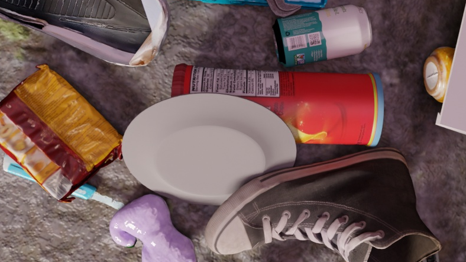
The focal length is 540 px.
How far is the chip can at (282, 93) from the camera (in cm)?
58.0
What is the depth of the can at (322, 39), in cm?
59.2
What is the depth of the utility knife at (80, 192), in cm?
61.0
